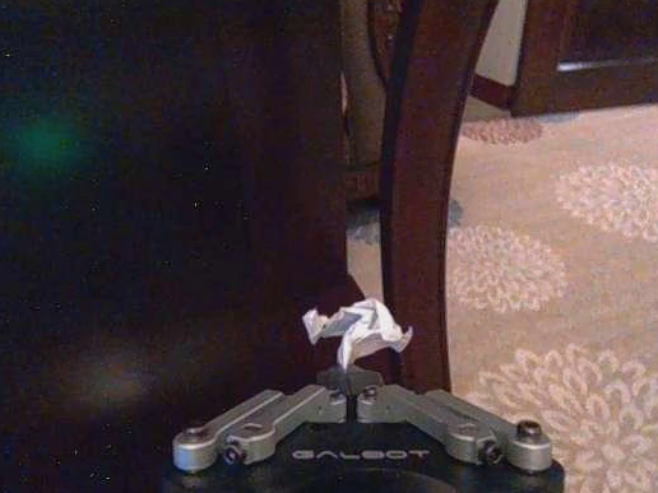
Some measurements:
Which of these two is further from the camera: the surface at (114, 119), the table leg at (426, 147)?
=> the surface at (114, 119)
distance from camera to the surface at (584, 143)? A rough figure will do.
=> It's about 169 cm away.
What's the distance from my viewpoint to the surface at (472, 152)? A rough figure will do.
=> The camera is 168 cm from the surface at (472, 152).
